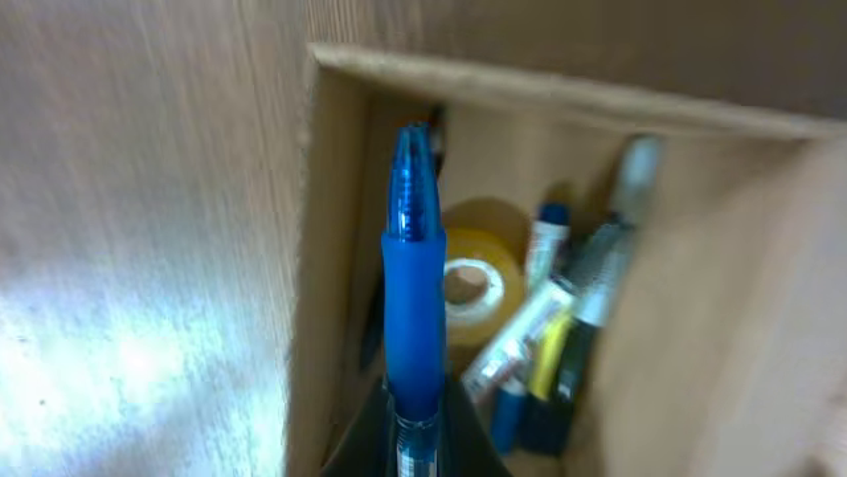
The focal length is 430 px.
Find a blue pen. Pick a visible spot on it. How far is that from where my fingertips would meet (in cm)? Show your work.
Where the fingertips would meet: pixel (418, 394), depth ~ 9.5 cm
Blue pen: pixel (413, 237), depth ~ 7.5 cm
Forward = object depth - fingertip depth = 7.5 - 9.5 = -2.0 cm
Right of the fingertips ~ -0.1 cm
Down from the fingertips ~ -3.5 cm
Total distance = sqrt(forward**2 + right**2 + down**2) = sqrt((-2.0)**2 + (-0.1)**2 + (-3.5)**2) = 4.0 cm
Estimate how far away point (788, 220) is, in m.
0.122
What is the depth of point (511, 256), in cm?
21.9
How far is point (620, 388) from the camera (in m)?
0.193
